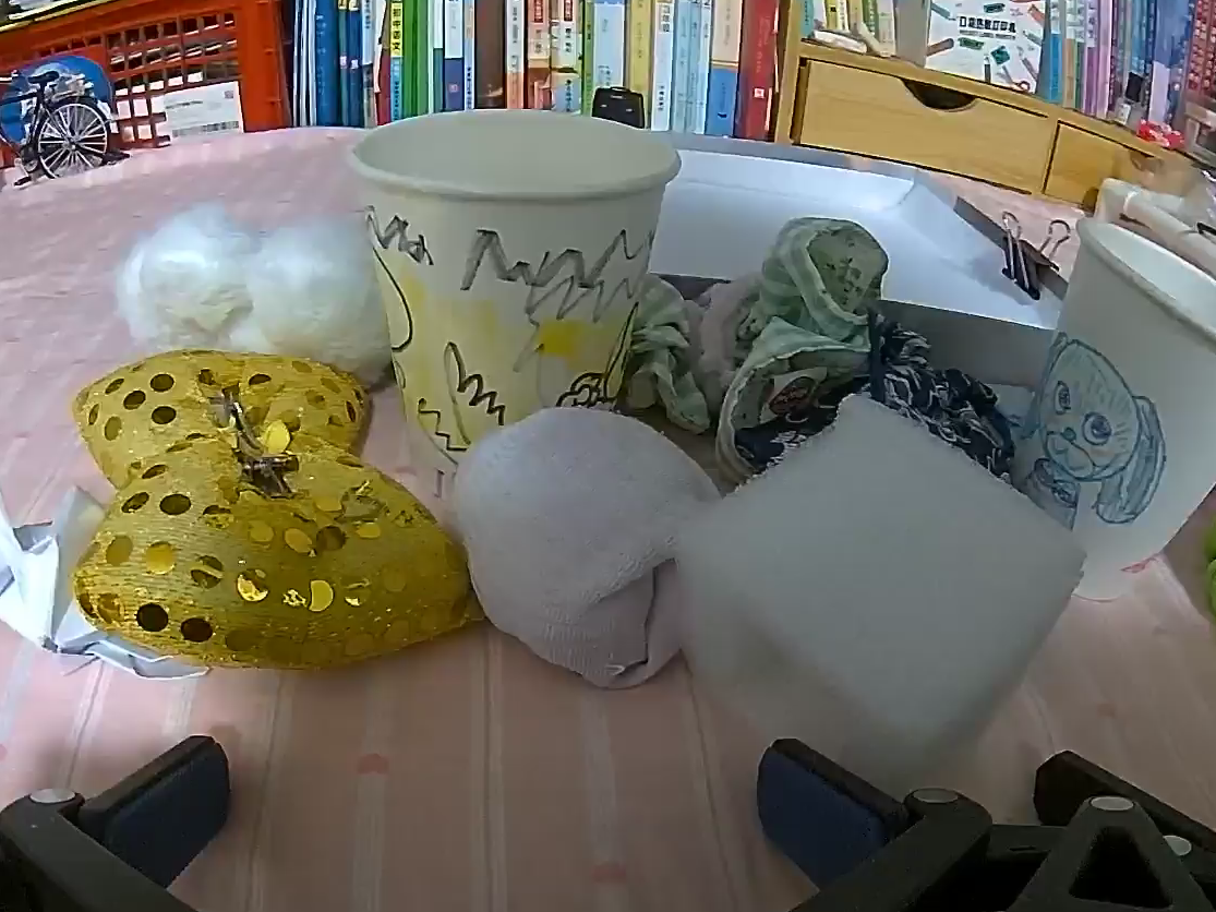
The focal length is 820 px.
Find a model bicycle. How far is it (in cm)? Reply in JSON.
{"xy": [70, 136], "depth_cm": 49.1}
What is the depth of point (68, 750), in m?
0.15
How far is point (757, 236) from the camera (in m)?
0.37
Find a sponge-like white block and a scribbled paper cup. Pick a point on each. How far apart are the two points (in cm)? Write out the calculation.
Sponge-like white block: at (876, 589), depth ≈ 12.8 cm
Scribbled paper cup: at (513, 225), depth ≈ 15.4 cm
Gap across the image ≈ 9.4 cm
Depth gap = 15.4 − 12.8 = 2.6 cm
Straight-line distance = √(gap across the image² + depth gap²) = √(9.4² + 2.6²) = 9.8 cm
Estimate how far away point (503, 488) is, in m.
0.16
